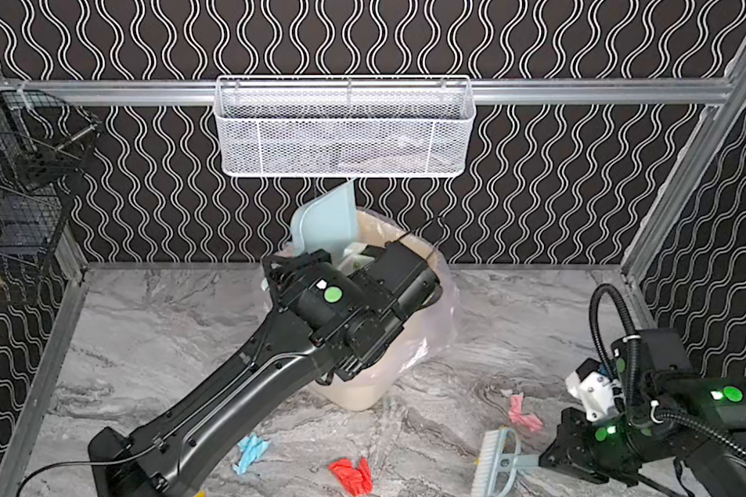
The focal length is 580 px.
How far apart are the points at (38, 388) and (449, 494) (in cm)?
77.1
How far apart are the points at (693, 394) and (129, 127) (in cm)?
93.8
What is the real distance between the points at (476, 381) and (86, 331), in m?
0.748
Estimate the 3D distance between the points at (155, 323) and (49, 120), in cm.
39.9
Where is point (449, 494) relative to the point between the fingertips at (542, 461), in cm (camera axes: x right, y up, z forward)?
-8.4, -9.0, 16.8
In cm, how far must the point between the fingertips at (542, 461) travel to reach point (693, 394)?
27.0
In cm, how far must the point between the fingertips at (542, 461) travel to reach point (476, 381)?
30.9
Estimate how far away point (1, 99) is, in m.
0.929
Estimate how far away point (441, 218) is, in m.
1.181
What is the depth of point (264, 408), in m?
0.500
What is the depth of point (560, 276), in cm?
121.0
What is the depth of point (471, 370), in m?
1.069
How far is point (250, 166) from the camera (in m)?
0.915
